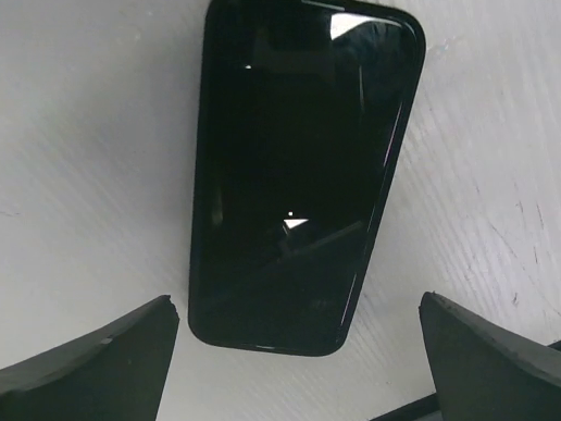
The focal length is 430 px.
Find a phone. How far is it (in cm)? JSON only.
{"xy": [312, 73], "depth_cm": 15.1}
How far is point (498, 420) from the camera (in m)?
0.091
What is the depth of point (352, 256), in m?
0.187
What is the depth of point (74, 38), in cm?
14.5
